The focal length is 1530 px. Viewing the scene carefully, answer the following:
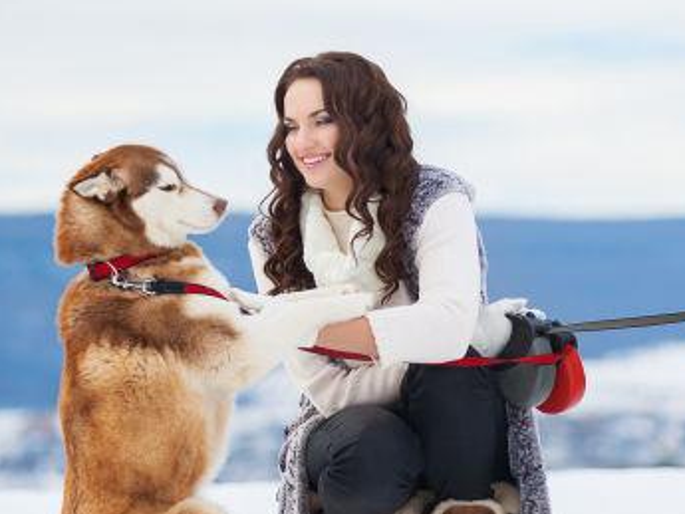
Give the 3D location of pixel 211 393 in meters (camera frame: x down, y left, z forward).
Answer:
(0.31, 0.29, 3.44)

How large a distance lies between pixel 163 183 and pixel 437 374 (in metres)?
0.80

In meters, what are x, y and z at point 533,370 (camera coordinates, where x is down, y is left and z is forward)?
(0.27, -0.46, 3.65)

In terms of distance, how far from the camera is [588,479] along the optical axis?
599 cm

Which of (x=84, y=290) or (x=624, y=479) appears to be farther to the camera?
(x=624, y=479)

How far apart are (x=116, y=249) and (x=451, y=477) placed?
969 millimetres

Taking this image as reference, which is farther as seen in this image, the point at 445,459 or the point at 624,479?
the point at 624,479

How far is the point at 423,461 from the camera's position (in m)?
3.71

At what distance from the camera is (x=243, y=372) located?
11.2ft

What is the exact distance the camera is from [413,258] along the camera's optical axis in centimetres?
372

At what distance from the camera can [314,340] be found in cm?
353

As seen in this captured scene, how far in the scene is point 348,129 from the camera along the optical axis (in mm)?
3666

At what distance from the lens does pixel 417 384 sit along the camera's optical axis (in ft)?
12.2

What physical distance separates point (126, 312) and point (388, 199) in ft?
2.31

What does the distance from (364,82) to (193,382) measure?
0.85 metres

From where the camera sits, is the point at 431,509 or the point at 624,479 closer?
the point at 431,509

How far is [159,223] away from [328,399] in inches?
26.7

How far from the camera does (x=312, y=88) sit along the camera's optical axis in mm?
3694

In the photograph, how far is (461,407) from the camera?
3665 mm

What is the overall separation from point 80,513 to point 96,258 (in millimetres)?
580

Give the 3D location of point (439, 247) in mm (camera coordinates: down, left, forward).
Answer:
(-23, -231, 3620)
